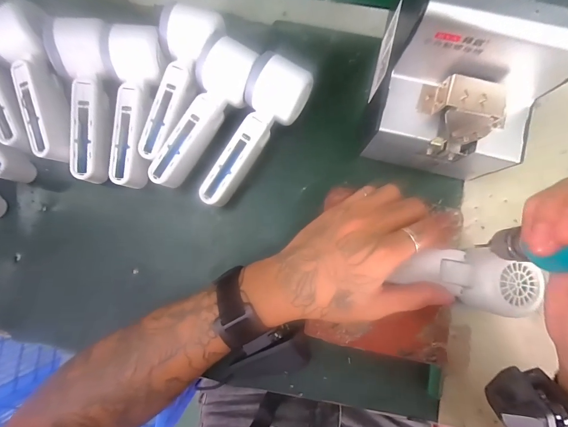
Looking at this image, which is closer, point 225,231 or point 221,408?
point 225,231

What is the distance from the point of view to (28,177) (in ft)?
1.047

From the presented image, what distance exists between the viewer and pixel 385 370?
0.299 m

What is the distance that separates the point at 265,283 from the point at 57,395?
0.193 meters

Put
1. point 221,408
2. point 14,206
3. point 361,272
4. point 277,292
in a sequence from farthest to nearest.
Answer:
point 221,408
point 14,206
point 277,292
point 361,272

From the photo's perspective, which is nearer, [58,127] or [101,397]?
[101,397]

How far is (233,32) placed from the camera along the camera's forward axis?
327 mm

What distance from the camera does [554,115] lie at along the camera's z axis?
34.5 cm

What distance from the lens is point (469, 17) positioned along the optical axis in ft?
0.635

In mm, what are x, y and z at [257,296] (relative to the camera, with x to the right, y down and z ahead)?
(-22, 67, 240)

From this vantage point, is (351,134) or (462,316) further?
(351,134)

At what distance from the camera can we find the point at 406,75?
255 mm

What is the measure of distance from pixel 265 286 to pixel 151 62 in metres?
0.254

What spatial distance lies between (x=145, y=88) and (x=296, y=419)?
1.466 feet

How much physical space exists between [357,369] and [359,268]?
0.151 meters

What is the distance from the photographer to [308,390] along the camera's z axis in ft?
0.997

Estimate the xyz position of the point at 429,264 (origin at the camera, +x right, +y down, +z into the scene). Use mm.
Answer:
(125, 44, 254)

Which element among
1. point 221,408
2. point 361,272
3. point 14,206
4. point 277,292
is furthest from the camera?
point 221,408

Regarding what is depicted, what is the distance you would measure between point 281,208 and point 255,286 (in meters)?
0.133

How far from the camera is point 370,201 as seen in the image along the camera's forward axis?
0.248m

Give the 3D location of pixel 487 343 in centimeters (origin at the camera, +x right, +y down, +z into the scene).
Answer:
(20.7, 13.2, 30.1)

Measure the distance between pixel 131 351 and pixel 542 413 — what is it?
0.292 metres

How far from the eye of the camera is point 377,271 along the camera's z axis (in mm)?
218
